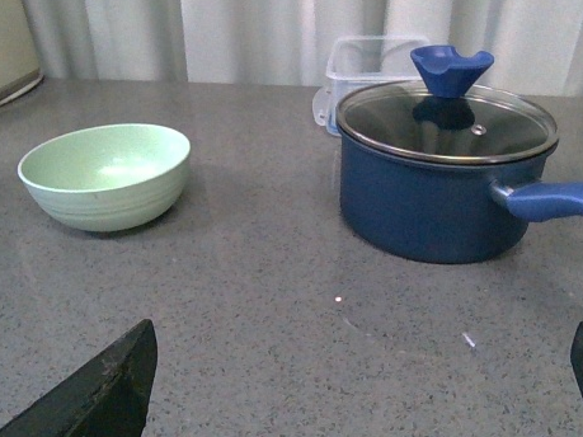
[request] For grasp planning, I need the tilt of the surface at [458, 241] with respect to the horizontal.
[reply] ~86°
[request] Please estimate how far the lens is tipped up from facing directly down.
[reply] ~59°
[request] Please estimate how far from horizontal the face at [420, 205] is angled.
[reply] ~86°
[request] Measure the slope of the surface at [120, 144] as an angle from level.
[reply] ~75°
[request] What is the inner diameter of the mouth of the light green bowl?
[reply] ~4.8 inches
